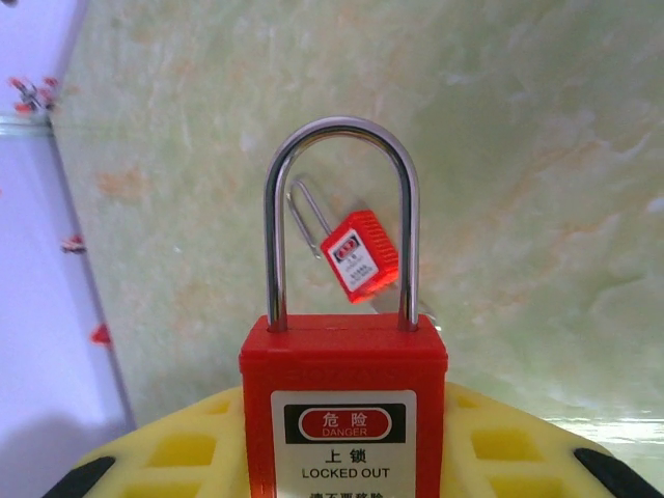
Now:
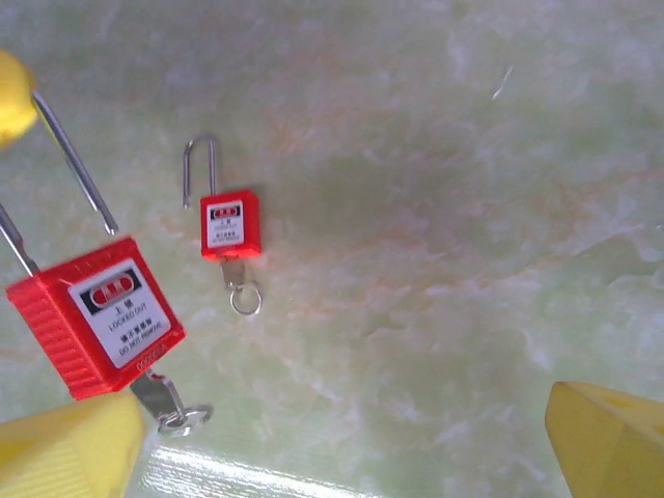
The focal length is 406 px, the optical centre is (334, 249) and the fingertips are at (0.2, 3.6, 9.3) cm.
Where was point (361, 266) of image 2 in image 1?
[528, 222]
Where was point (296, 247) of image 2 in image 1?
[438, 242]
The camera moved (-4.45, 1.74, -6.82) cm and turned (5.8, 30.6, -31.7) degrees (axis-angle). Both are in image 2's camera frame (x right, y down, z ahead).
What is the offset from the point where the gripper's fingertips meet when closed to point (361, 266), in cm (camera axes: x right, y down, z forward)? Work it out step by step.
Same point in image 1: (528, 222)
Lens distortion: small
Corrected for the turn = (528, 222) rotated by (-5.8, -30.6, 31.7) degrees = (284, 303)
Disparity in x = 284 - 361 = -77 px
Pixels from centre = 284 - 334 = -50 px
Depth = (focal length * move right - pixels from centre * move ahead) / disparity = (406 * (-4.45) - (-50) * (-6.82)) / (-77) = (-1806.7 - 341) / (-77) = -2147.7 / (-77) = 27.9 cm
Right of the camera = (x - centre x) * depth / focal length = (361 - 334) * 27.9 / 406 = 1.9 cm
Down from the camera = (y - centre y) * depth / focal length = (266 - 249) * 27.9 / 406 = 1.2 cm
Offset = (right, down, depth) - fingertips = (1.9, 1.2, 27.9) - (0.2, 3.6, 9.3) = (1.7, -2.4, 18.6) cm
Would the fingertips close on that exact spot? no
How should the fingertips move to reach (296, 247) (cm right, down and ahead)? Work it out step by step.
Same point in image 1: (438, 242)
Lens distortion: small
Corrected for the turn = (438, 242) rotated by (-5.8, -30.6, 31.7) degrees = (203, 278)
Disparity in x = 203 - 296 = -93 px
Pixels from centre = 203 - 334 = -131 px
Depth = (focal length * move right - pixels from centre * move ahead) / disparity = (406 * (-4.45) - (-131) * (-6.82)) / (-93) = (-1806.7 - 893.42) / (-93) = -2700.12 / (-93) = 29.0 cm
Right of the camera = (x - centre x) * depth / focal length = (296 - 334) * 29.0 / 406 = -2.7 cm
Down from the camera = (y - centre y) * depth / focal length = (247 - 249) * 29.0 / 406 = -0.1 cm
Offset = (right, down, depth) - fingertips = (-2.7, -0.1, 29.0) - (0.2, 3.6, 9.3) = (-2.9, -3.7, 19.7) cm
Would the fingertips close on that exact spot? no
